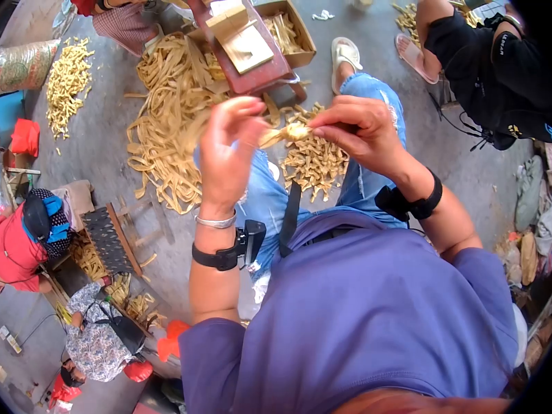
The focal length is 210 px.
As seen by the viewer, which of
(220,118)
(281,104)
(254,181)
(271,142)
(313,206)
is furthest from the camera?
(313,206)

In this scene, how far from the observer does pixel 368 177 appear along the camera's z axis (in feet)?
1.302

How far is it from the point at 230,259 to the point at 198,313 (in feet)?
0.361

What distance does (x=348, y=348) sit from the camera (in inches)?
5.98

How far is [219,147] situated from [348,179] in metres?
0.327

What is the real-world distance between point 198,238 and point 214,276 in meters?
0.064

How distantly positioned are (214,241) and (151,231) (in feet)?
3.129

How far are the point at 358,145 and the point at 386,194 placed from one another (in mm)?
120

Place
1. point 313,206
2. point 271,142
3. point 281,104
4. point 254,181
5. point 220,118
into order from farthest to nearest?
1. point 313,206
2. point 281,104
3. point 254,181
4. point 271,142
5. point 220,118

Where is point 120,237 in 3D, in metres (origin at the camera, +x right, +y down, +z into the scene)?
(-0.586, 0.119, 0.642)

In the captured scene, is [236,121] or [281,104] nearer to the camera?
[236,121]

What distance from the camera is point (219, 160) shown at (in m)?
0.210

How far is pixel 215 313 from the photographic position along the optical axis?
29.1 centimetres

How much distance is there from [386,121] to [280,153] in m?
0.663

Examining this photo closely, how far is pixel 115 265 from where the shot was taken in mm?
714

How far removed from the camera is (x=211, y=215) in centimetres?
23.8

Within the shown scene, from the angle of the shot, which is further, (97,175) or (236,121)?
(97,175)

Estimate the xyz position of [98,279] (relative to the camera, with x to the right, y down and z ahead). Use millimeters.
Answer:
(-1365, 582, 1141)

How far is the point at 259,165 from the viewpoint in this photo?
1.343ft

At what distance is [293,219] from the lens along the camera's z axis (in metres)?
0.440

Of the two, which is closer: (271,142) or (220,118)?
(220,118)

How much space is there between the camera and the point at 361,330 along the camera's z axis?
6.43 inches

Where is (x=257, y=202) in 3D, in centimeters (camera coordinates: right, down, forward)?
(-3.4, -0.8, 39.9)
